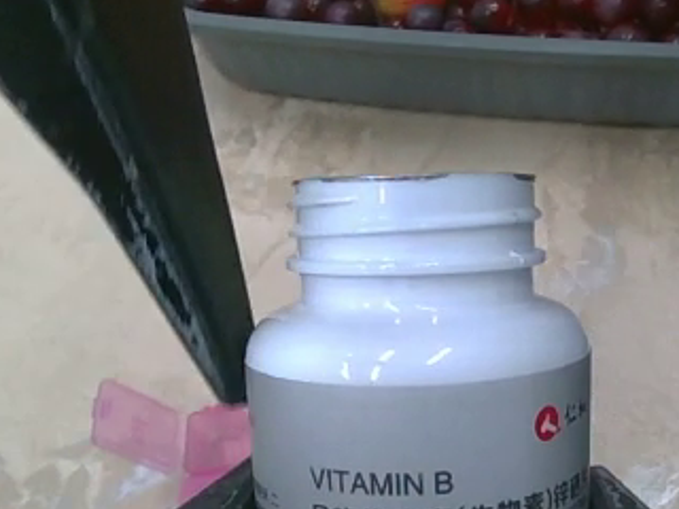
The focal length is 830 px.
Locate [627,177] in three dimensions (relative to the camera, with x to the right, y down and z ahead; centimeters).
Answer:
(13.7, -3.7, 38.5)

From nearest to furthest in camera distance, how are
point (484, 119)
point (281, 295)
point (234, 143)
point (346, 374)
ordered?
1. point (346, 374)
2. point (281, 295)
3. point (484, 119)
4. point (234, 143)

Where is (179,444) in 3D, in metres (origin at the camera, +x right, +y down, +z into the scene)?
(-0.065, 0.079, 0.351)

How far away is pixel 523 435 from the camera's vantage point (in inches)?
4.06

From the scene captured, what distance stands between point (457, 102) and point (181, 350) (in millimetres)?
180

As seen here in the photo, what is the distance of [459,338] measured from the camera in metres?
0.104

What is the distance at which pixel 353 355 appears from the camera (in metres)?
0.104

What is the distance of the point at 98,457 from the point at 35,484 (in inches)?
1.09

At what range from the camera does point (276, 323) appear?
116 mm

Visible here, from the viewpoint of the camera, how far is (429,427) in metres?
0.101

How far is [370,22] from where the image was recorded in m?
0.435

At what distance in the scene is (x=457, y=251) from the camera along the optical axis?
0.354 ft

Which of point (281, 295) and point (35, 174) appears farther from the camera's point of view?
point (35, 174)

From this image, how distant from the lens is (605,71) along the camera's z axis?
36.4 cm

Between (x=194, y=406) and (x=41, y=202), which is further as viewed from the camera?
(x=41, y=202)

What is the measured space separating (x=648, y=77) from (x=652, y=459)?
169 mm

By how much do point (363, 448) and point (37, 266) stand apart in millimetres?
368

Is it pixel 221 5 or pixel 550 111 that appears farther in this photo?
pixel 221 5

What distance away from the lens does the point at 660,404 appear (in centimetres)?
31.3

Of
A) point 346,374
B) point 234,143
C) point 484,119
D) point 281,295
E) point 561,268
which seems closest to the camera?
point 346,374

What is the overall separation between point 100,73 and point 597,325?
0.924ft

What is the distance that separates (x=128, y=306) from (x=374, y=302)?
12.55 inches

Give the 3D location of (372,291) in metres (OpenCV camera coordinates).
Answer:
(0.004, 0.005, 0.108)
